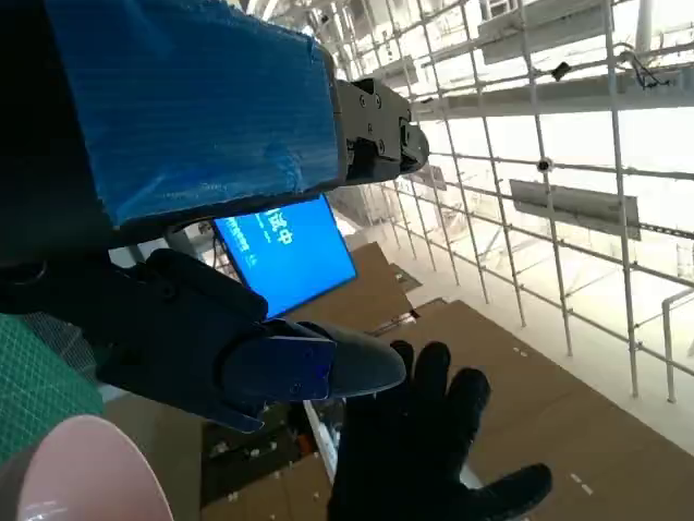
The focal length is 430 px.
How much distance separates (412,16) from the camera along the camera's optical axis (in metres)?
4.011

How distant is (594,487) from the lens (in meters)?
2.022

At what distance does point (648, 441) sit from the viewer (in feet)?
7.031

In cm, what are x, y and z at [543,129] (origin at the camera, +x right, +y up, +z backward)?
(140.6, 94.1, -305.4)

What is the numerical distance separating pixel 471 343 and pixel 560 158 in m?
1.493

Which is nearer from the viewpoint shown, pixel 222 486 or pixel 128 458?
pixel 128 458

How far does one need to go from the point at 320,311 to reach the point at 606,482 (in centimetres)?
243.4

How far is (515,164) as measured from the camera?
3489mm

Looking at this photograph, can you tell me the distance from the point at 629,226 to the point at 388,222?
138.65 inches

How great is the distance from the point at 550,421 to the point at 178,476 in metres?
2.243

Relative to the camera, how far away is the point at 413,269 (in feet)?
17.127

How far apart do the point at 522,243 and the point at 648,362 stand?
1372mm

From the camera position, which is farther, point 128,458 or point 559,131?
point 559,131

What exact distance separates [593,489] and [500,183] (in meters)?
2.477

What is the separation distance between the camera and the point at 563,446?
89.05 inches

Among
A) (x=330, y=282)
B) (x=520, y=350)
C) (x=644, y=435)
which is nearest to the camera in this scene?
(x=330, y=282)

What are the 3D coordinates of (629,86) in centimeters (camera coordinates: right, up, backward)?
(144.7, 89.1, -218.0)

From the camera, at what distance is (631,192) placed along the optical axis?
2607 mm

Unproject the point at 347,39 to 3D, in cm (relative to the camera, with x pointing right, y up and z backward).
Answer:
(0.1, 249.3, -481.6)

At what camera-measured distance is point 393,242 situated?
5897mm

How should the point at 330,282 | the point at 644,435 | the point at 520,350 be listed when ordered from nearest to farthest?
the point at 330,282
the point at 644,435
the point at 520,350

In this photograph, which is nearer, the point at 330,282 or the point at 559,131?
the point at 330,282

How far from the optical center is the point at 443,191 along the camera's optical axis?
15.404ft
